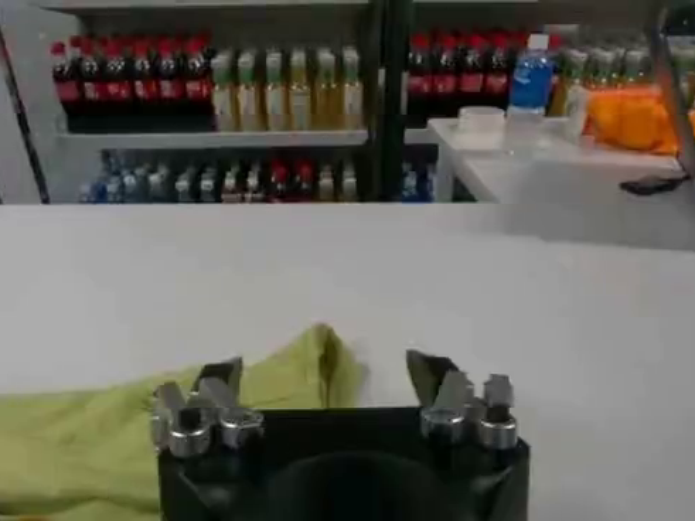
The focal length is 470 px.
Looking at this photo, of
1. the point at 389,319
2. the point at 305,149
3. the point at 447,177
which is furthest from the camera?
the point at 305,149

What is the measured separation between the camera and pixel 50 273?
47.8 centimetres

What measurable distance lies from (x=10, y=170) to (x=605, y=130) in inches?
84.68

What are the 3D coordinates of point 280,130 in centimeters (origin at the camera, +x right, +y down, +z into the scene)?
(-18.9, -36.4, 131.7)

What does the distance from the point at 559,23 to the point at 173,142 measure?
1225 millimetres

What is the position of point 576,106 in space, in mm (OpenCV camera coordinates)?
(503, -337, 1067)

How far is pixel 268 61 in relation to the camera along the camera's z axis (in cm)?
126.4

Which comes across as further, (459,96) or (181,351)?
(459,96)

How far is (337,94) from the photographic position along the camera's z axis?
1.294m

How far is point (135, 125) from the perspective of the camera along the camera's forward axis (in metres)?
1.291

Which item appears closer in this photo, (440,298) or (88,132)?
(440,298)

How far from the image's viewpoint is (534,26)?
148.2cm

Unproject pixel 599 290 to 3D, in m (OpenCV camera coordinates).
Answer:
(0.245, 0.030, 0.472)

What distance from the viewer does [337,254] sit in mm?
532

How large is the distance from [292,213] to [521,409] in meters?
0.401

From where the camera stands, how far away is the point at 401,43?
113.8cm

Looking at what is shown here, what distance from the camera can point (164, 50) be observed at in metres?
1.242

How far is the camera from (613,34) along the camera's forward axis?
154.3 cm

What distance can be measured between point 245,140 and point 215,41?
432mm

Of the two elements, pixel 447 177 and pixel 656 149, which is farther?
pixel 447 177

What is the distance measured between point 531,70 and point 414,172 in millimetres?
651

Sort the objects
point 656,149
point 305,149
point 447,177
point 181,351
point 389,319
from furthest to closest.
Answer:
1. point 305,149
2. point 447,177
3. point 656,149
4. point 389,319
5. point 181,351

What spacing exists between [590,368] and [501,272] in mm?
153
